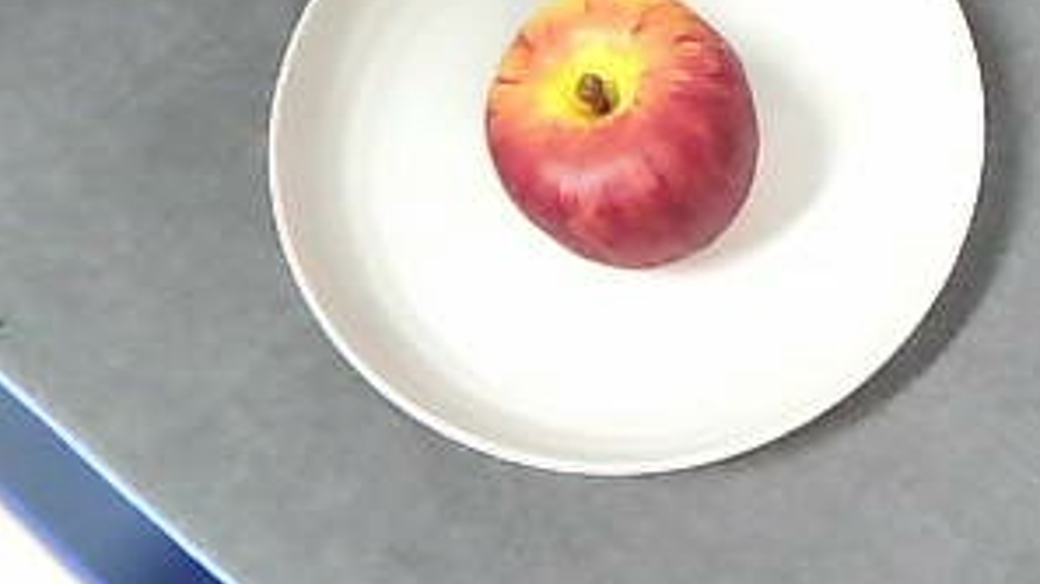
Q1. Which do you think is wider in real life, the apple or the plate at (831,201)? Format: JSON
A1. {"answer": "plate"}

Q2. What is the camera-frame offset (left/right, up/down, forward/back) of the plate at (831,201) relative to the apple at (625,120)? I need it in centimeters. Count right and up and forward as positive. Format: JSON
A2. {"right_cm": 5.5, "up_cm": -1.4, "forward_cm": 5.7}

